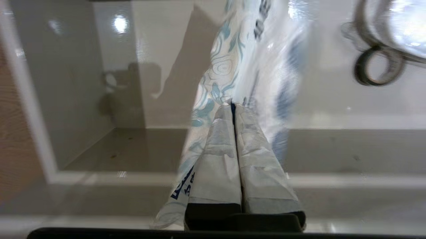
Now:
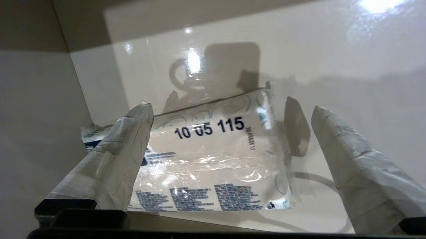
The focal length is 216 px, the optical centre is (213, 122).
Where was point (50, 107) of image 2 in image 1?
[77, 33]
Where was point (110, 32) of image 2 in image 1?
out of view
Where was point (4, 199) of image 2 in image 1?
[56, 85]
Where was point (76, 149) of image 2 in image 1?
[88, 70]
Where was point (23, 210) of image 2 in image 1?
[64, 97]
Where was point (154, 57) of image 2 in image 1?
[156, 13]
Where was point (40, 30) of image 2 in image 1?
out of view
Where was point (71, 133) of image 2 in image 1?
[86, 57]
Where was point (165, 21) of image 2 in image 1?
out of view
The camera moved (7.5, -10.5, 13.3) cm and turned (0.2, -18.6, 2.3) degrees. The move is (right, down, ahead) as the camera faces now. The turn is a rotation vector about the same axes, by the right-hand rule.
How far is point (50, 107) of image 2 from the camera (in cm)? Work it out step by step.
In image 1: (77, 33)
Lens distortion: small
Corrected for the turn = (77, 33) rotated by (-0.2, 18.6, -2.3) degrees = (158, 49)
Shift in x = 158 - 50 = 108 px
Pixels from centre = 158 - 213 = -55 px
Depth = (focal length * move right - pixels from centre * move ahead) / shift = (216 * 7.5 - (-55) * 13.3) / 108 = (1620 - (-731.5)) / 108 = 2351.5 / 108 = 21.8 cm
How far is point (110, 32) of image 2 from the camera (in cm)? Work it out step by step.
In image 1: out of view, so can't triangulate
Depth by eye ≈ 22.4 cm
